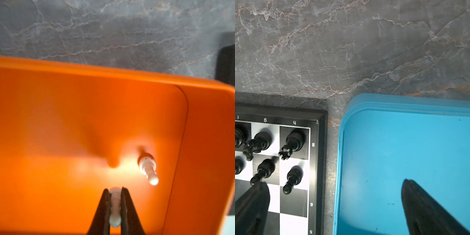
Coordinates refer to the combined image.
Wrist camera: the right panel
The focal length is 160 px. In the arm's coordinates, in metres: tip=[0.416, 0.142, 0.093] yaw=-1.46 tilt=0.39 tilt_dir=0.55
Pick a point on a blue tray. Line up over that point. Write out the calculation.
Blue tray: pixel (459, 165)
Spot straight below the gripper: (338, 166)
Offset right in the picture ≈ 0.111 m
Offset up in the picture ≈ -0.020 m
Picture right, in the arm's axes = (cos(yaw), sin(yaw)) = (cos(-1.46), sin(-1.46)) = (0.111, -0.994)
Picture up, in the arm's axes = (-sin(yaw), cos(yaw)) = (0.994, 0.111)
Move = offset right · picture right + offset up · picture up = 0.111 · (0.111, -0.994) + (-0.020) · (0.994, 0.111) = (-0.008, -0.113) m
Goal = tip + move = (0.416, 0.142) + (-0.008, -0.113) = (0.408, 0.029) m
Distance to move = √((-0.008)² + (-0.113)²) = 0.113 m
Lined up before moving (within 0.02 m)? 0.113 ≥ 0.02, so no
